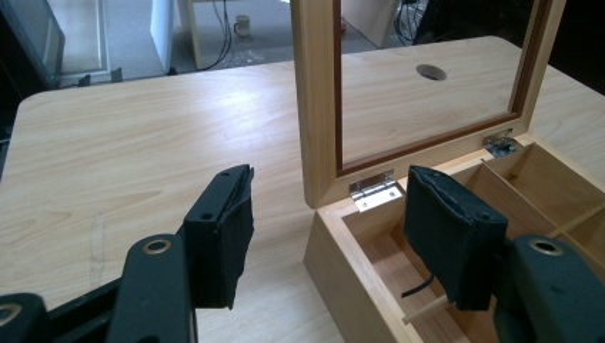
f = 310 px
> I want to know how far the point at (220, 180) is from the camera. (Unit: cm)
It's about 8.7 centimetres away.
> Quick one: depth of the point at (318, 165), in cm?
I'd say 18.9 centimetres.
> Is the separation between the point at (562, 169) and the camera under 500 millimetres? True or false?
true
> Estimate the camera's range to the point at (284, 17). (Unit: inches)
It's about 87.5 inches away.
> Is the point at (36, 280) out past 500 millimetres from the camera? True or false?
false
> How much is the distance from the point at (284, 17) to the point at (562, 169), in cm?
Estimated: 228.0 centimetres.
